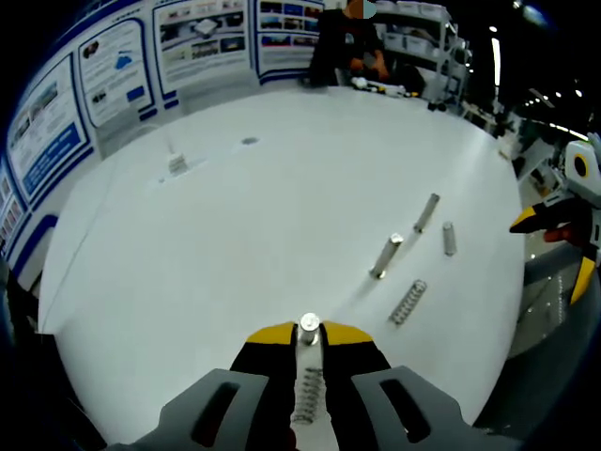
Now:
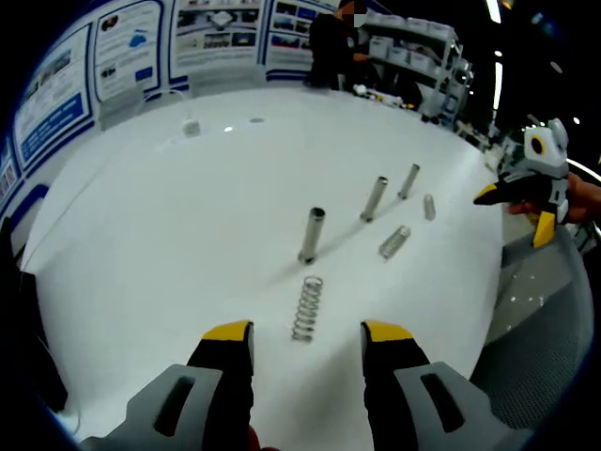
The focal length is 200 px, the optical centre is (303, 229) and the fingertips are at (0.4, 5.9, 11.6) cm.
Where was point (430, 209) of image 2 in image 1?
[450, 240]
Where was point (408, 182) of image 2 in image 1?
[425, 215]
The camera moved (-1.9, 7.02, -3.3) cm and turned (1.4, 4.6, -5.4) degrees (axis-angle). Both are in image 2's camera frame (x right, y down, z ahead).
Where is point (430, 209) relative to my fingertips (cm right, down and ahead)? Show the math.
In image 1: (450, 240)
Lens distortion: too large to triangulate
Depth by eye ≈ 25.8 cm
Right of the camera ≈ 19.2 cm
Down from the camera ≈ -3.2 cm
Offset = (right, down, depth) - fingertips = (19.2, -3.2, 25.8) - (0.4, 5.9, 11.6) = (18.8, -9.1, 14.2) cm
Between the fingers? no
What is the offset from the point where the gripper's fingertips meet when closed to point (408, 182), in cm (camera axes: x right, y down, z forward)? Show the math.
In image 1: (425, 215)
Lens distortion: too large to triangulate
Depth by eye ≈ 26.1 cm
Right of the camera ≈ 15.4 cm
Down from the camera ≈ -7.0 cm
Offset = (right, down, depth) - fingertips = (15.4, -7.0, 26.1) - (0.4, 5.9, 11.6) = (15.0, -12.9, 14.5) cm
Between the fingers? no
